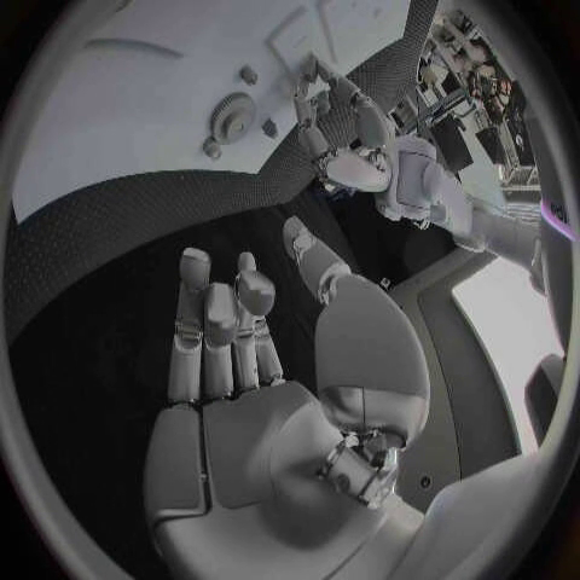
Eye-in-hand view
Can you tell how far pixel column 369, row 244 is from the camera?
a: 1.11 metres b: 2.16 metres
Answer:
b
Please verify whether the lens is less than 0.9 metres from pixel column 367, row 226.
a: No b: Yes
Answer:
a
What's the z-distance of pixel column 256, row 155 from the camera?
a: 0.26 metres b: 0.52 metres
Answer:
a
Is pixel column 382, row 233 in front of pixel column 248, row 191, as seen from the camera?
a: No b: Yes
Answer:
a
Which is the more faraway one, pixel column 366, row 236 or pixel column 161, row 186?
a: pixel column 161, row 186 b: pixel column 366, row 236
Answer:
b
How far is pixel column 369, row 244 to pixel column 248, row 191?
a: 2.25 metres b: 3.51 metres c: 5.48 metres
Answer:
a
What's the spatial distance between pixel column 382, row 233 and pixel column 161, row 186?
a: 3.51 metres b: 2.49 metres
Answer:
b
